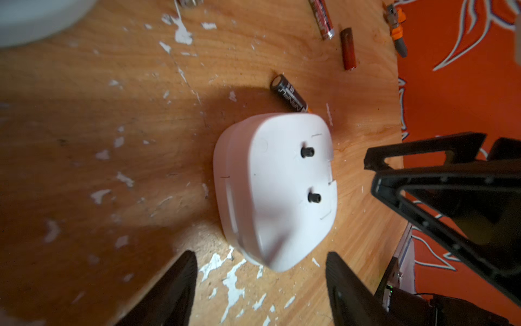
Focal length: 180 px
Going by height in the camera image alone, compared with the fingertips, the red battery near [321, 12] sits higher.
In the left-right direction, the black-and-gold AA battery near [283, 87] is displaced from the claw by 16 millimetres right.
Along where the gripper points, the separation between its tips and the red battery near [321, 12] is 180 millimetres.
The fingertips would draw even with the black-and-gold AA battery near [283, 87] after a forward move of 94 millimetres.
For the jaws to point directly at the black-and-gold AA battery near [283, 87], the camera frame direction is up.
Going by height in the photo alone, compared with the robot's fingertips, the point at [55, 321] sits lower.
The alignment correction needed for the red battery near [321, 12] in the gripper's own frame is 62 millimetres right and 130 millimetres up.
